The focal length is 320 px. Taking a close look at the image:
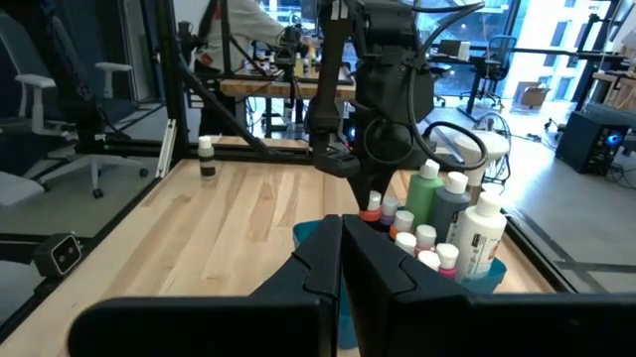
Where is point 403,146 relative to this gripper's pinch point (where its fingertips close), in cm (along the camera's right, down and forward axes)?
(10.0, -5.8, 29.6)

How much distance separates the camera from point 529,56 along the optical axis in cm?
418.2

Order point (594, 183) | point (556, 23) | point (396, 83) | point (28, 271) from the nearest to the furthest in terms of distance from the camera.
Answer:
point (396, 83), point (28, 271), point (594, 183), point (556, 23)

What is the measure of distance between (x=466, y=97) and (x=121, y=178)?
4164mm

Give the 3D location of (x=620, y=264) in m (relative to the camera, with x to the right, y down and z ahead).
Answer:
(1.637, 0.468, 1.718)

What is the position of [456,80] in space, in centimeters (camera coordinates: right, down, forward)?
(187.7, -129.2, 429.0)

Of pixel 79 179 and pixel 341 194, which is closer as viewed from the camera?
pixel 341 194

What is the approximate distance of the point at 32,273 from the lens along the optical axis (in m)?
0.472

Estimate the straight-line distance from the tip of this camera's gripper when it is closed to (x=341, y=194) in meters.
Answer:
0.610

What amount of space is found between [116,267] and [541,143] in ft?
13.396

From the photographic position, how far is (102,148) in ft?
2.779

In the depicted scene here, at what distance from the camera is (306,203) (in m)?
0.679

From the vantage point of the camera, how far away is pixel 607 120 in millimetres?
2596

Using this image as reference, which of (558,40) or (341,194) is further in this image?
(558,40)

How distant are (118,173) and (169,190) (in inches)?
79.15

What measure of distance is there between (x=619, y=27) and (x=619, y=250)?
7.400 ft

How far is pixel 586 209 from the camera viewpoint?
7.302ft

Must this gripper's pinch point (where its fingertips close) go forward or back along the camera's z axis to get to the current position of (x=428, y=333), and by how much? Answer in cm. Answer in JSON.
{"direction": "back", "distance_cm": 6.3}

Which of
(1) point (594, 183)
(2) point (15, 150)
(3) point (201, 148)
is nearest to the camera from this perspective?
(3) point (201, 148)

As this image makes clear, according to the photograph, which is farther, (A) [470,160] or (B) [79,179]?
(B) [79,179]

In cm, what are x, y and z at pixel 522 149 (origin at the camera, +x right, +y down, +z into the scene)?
(210.2, -28.8, 326.6)

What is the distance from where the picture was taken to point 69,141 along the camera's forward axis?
2625 millimetres

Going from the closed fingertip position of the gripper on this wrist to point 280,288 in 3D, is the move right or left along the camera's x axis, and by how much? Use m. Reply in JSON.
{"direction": "left", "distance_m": 0.017}

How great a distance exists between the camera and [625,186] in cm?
258.5

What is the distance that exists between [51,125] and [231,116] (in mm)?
1921

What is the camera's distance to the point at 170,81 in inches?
29.65

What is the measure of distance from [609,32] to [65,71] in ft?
13.656
